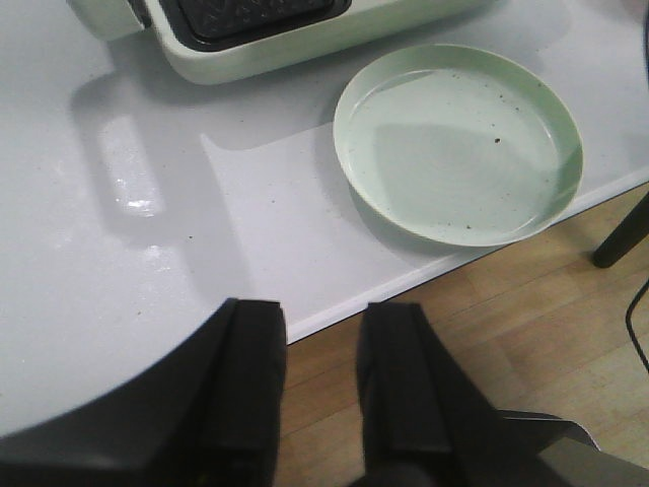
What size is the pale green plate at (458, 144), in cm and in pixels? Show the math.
True size: about 18.1 cm
Edges: (335, 120), (581, 170)
Size in the image = sqrt((581 - 335)^2 + (170 - 120)^2) = 251 px
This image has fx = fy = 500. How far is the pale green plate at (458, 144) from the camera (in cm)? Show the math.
Distance = focal length * true size / size in the image = 500 * 18.1 / 251 = 36.1 cm
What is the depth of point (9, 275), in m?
0.32
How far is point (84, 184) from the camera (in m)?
0.36
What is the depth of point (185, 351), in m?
0.09
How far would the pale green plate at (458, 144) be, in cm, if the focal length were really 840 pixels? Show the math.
Distance = focal length * true size / size in the image = 840 * 18.1 / 251 = 60.6 cm
